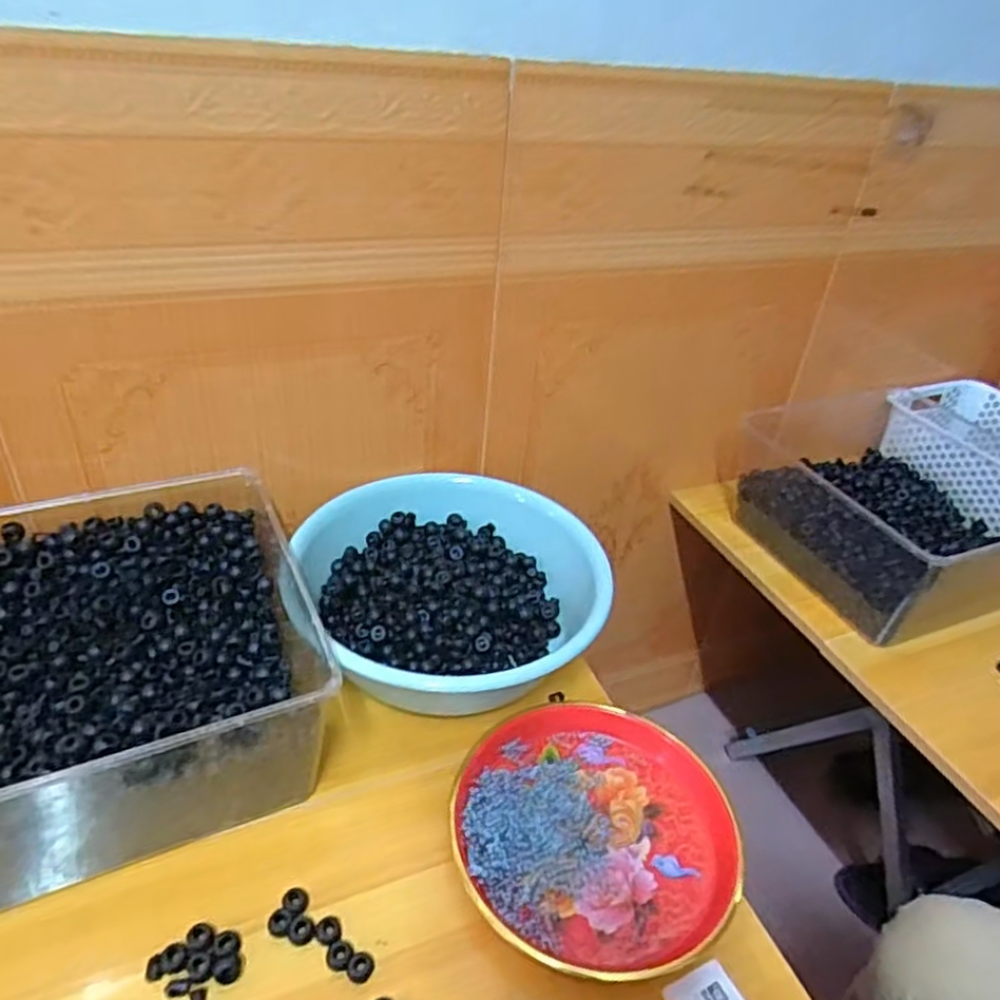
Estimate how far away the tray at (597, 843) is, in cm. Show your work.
Edges: (451, 847), (743, 847)
Real size ≈ 23.1 cm
Size in pixels = 743 - 451 = 292 px
Focal length ≈ 740 px
Distance from the camera = focal length × real size / size in pixels = 740 × 23.1 / 292 = 58.5 cm
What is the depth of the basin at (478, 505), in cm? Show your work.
Edges: (303, 580), (614, 580)
Real size ≈ 30.5 cm
Size in pixels = 614 - 303 = 311 px
Distance from the camera = focal length × real size / size in pixels = 740 × 30.5 / 311 = 72.6 cm
